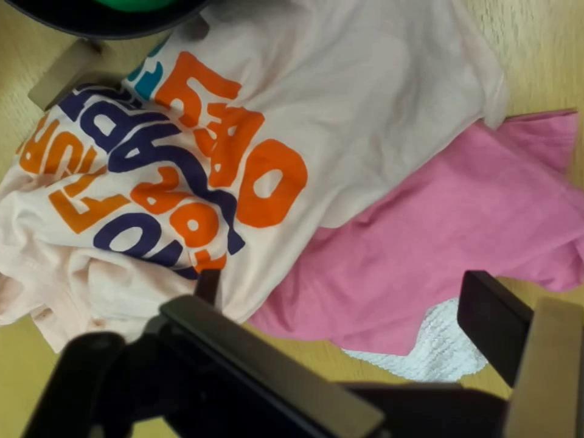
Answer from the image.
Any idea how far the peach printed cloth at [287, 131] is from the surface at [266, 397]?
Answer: 0.164 m
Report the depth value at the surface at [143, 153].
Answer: 0.249 m
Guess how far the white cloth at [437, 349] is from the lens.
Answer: 0.291 m
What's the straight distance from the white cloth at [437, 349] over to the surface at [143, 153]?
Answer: 0.217 m
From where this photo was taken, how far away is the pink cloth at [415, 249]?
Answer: 0.249 m
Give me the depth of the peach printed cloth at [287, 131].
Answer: 0.226 m
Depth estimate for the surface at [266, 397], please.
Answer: 0.081 m
